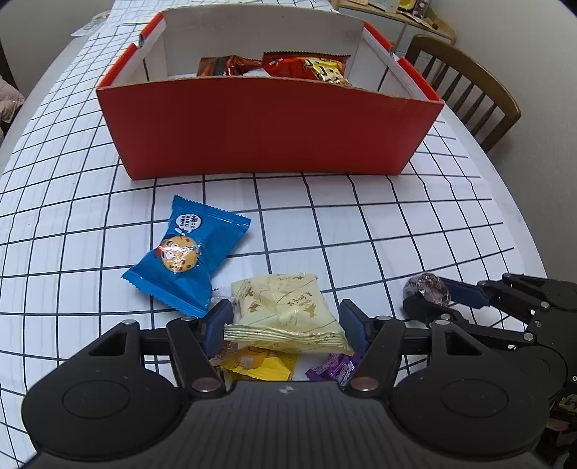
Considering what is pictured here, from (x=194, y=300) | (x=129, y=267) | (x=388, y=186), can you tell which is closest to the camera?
(x=194, y=300)

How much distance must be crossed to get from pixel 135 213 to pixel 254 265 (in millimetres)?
119

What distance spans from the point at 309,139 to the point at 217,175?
0.301ft

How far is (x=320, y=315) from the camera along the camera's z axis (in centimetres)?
14.6

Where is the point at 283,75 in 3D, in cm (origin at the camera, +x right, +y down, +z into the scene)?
(-0.2, -17.0, 24.2)

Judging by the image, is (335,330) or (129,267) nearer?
(335,330)

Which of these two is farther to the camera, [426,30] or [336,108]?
[426,30]

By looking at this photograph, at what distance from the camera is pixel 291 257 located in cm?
21.9

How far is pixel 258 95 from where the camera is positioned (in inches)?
6.48

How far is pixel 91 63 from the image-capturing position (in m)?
0.332

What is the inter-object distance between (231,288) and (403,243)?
16.2 centimetres

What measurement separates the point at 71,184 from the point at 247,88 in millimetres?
216

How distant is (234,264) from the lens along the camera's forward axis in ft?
0.686

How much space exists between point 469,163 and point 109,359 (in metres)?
0.446

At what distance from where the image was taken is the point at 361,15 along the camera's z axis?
2.071 feet

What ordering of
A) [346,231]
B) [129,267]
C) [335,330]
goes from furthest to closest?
[346,231] > [129,267] > [335,330]

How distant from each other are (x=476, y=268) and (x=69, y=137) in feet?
1.686

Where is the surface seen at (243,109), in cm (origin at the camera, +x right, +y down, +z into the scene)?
(-3.0, -9.3, 17.6)

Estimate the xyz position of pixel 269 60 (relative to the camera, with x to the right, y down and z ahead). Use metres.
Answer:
(-0.016, -0.188, 0.237)

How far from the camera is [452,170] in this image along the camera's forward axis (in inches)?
12.10

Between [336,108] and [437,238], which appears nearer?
[336,108]

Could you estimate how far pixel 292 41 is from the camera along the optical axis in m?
0.300

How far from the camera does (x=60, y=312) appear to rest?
0.534ft
